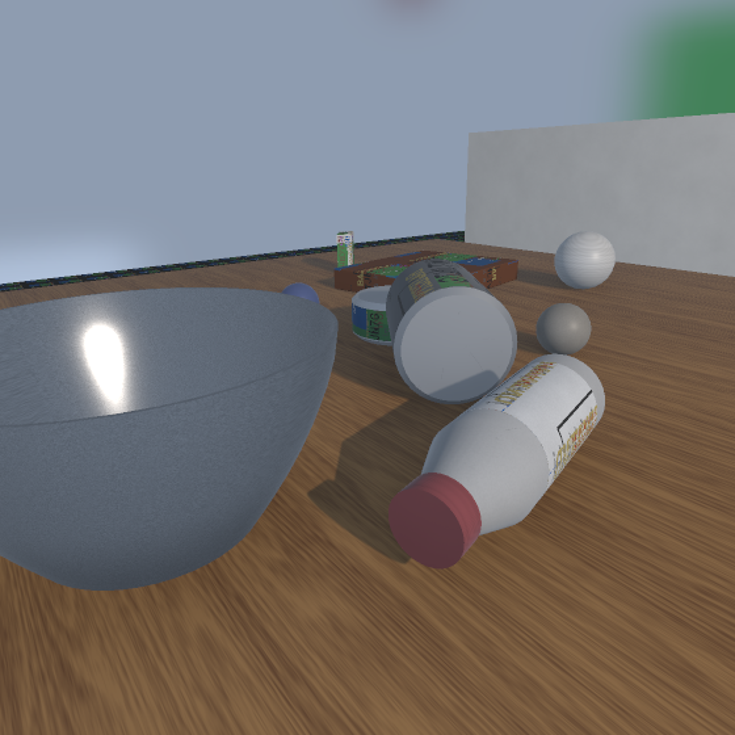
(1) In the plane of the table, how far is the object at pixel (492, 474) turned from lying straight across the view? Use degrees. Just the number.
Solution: 54
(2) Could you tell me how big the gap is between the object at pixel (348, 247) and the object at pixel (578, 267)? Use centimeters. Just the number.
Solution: 26.4
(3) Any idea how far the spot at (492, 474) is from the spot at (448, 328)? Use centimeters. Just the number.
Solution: 14.0
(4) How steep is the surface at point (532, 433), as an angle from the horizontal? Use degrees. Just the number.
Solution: 42
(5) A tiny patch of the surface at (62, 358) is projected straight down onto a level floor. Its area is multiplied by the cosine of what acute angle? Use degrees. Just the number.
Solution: 69
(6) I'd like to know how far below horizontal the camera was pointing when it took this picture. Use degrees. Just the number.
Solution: 20
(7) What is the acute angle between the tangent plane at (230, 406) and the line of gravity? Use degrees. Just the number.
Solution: 8
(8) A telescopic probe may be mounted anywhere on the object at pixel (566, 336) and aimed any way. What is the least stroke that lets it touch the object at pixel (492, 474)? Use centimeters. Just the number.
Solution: 12.0
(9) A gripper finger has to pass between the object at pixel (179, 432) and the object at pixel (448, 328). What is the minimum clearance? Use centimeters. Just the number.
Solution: 7.8
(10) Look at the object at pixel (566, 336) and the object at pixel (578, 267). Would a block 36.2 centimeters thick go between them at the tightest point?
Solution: No.
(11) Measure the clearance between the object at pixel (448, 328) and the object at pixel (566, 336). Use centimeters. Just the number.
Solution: 4.2
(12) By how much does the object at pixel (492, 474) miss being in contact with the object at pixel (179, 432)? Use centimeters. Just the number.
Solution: 3.9
